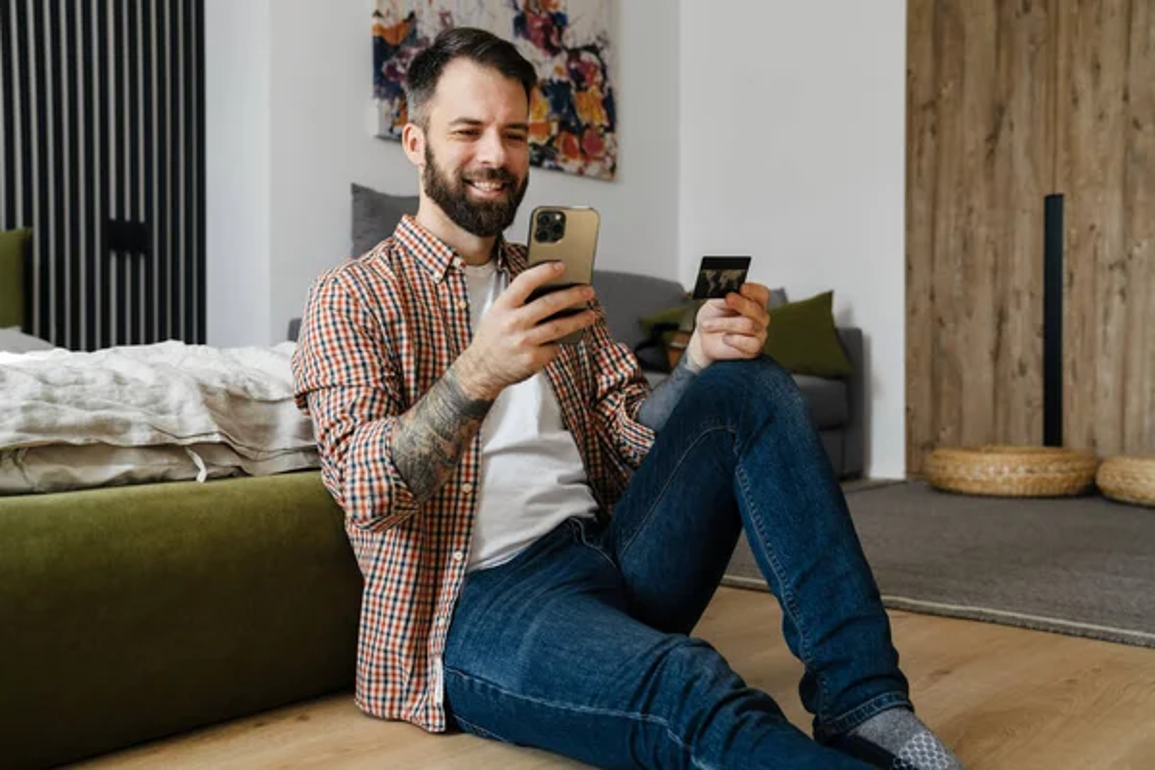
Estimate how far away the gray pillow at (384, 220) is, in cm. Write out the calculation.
Edge pixels: (354, 183), (354, 258)
Physical size: about 24.2 cm
Apparent size = 258 - 183 = 75 px
Focal length: about 1130 px
Depth = focal length * physical size / apparent size = 1130 * 24.2 / 75 = 364.6 cm
